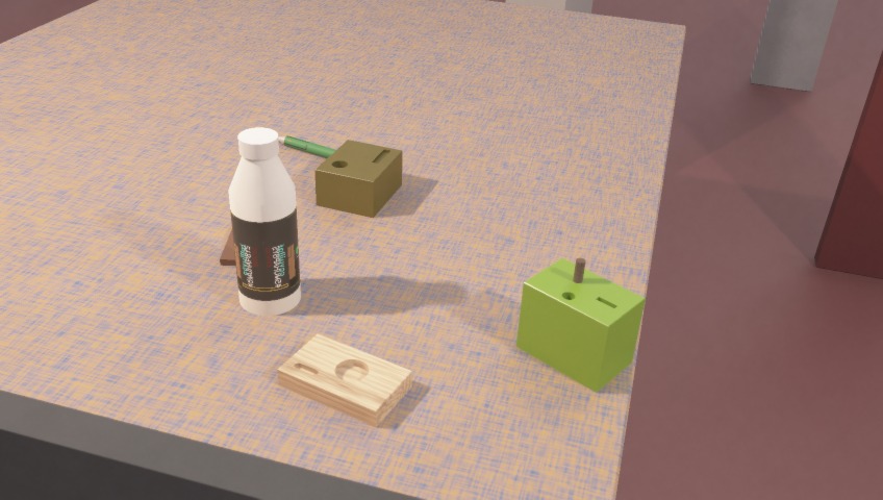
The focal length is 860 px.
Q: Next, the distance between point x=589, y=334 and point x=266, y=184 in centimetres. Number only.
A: 26.8
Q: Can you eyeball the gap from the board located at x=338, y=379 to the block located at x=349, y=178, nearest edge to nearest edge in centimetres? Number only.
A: 20.9
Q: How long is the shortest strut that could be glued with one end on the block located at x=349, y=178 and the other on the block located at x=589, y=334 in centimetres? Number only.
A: 22.6
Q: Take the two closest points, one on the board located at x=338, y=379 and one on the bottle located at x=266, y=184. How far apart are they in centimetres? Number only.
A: 5.7
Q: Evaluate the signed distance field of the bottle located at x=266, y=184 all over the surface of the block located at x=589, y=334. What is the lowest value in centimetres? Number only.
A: 18.7
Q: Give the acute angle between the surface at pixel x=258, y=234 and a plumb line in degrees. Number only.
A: 0
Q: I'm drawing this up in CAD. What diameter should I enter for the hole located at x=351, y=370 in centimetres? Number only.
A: 2.5
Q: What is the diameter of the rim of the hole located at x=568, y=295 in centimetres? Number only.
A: 1.0
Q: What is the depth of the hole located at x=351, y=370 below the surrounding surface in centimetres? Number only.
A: 0.7
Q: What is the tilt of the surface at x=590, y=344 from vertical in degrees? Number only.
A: 0
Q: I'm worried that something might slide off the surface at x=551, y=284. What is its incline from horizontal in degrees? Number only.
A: 0
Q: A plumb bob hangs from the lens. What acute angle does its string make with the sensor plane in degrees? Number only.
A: 32
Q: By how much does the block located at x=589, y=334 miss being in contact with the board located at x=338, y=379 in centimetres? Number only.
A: 9.8
